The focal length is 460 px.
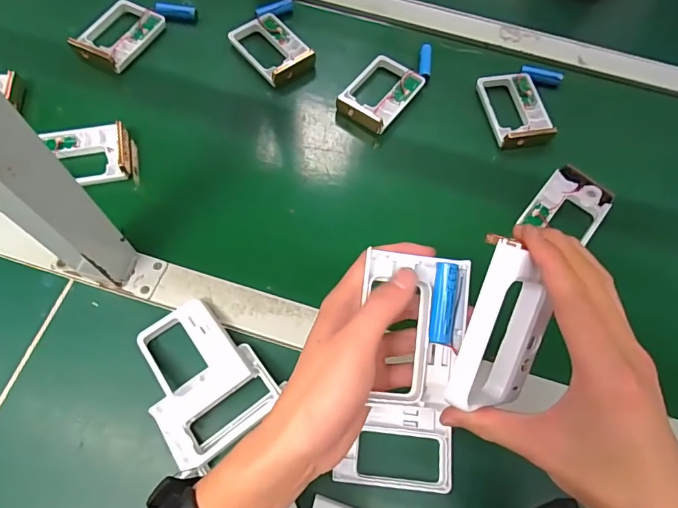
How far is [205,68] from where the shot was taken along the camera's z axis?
560 millimetres

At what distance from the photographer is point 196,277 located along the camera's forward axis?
432mm

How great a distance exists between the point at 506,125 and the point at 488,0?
0.852 feet

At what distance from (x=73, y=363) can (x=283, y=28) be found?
0.445m

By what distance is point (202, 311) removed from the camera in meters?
0.405

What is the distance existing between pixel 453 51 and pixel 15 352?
57.3 centimetres

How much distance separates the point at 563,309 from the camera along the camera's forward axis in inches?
8.60

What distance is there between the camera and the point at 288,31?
0.570 m

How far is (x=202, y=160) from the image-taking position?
49.5 cm

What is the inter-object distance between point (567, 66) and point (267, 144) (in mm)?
396

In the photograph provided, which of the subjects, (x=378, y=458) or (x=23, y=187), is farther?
(x=378, y=458)

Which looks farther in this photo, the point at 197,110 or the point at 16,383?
the point at 197,110

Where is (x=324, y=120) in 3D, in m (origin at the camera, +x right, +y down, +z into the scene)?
(-0.017, -0.155, 0.529)

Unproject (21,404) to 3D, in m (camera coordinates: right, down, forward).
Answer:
(-0.268, 0.127, 0.388)

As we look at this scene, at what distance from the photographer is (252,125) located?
0.519 meters

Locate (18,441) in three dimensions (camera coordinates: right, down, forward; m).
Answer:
(-0.266, 0.156, 0.383)

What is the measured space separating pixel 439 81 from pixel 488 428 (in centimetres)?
43.8

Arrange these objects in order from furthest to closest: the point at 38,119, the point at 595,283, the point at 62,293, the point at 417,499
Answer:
the point at 38,119, the point at 62,293, the point at 417,499, the point at 595,283

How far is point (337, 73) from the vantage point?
56.7 centimetres

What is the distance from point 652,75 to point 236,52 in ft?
1.867

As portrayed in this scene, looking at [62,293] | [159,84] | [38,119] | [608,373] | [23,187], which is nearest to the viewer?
[608,373]

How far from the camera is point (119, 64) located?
53.8 centimetres

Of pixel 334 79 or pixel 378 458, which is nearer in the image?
pixel 378 458
